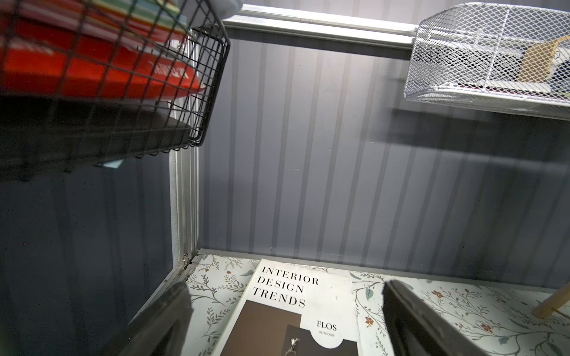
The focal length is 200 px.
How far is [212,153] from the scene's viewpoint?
44.4 centimetres

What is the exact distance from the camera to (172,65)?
0.105 metres

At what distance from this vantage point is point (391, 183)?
446 millimetres

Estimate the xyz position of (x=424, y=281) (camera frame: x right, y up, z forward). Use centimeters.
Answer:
(30.4, -21.2, 43.5)

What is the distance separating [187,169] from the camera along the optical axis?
0.433 m

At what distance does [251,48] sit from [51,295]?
44.0 centimetres

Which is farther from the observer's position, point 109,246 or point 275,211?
point 275,211

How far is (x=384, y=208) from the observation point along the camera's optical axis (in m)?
0.460

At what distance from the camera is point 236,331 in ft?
0.817

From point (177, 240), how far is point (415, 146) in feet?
1.818

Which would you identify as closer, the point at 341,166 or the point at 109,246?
the point at 109,246

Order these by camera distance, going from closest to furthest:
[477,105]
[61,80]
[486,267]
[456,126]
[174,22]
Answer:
[61,80]
[174,22]
[477,105]
[456,126]
[486,267]

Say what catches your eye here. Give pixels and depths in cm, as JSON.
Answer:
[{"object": "book", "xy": [278, 307], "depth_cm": 28.6}]

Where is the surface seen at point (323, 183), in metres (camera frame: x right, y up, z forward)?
(0.087, -0.013, 0.451)

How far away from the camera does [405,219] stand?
0.464 metres

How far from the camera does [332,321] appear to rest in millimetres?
273

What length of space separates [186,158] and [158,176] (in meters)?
0.067

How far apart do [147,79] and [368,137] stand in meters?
0.413
